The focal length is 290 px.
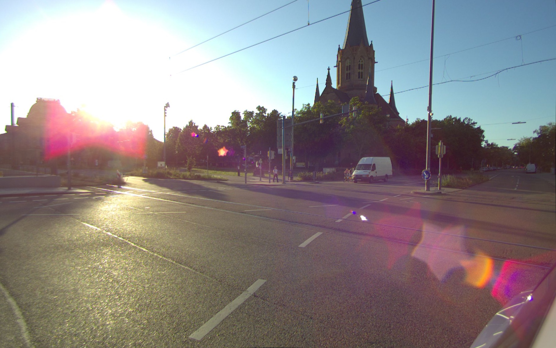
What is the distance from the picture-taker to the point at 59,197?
11681 mm

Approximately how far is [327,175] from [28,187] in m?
30.6

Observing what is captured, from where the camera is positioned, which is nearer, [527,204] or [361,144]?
[527,204]

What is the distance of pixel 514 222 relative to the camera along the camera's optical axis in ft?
26.3

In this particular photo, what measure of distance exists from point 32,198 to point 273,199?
9494mm

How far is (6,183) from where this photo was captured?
53.6 ft

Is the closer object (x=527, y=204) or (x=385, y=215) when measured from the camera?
(x=385, y=215)

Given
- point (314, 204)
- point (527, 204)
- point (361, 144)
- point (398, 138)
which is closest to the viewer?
point (314, 204)

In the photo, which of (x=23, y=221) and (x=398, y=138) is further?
(x=398, y=138)

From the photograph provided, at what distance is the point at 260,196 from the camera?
1367cm

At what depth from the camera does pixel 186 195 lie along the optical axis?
13.4 metres

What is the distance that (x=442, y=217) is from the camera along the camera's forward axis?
8633 millimetres

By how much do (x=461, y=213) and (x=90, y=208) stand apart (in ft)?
39.0

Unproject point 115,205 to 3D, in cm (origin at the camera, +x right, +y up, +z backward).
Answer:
(-537, -114, -971)

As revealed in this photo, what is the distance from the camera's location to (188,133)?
37.6 m

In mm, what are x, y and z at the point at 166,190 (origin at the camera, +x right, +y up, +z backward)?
(-6066, -1050, -16240)

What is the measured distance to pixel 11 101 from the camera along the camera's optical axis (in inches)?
1121

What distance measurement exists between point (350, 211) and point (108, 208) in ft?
25.6

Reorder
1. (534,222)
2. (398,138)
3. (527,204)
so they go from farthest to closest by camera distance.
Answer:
(398,138) > (527,204) > (534,222)

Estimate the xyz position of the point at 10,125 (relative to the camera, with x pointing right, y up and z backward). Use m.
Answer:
(-26.13, 4.33, -28.49)

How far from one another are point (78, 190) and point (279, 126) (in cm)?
1828

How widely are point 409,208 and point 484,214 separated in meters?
2.23

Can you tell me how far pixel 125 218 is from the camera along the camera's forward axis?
24.4 ft
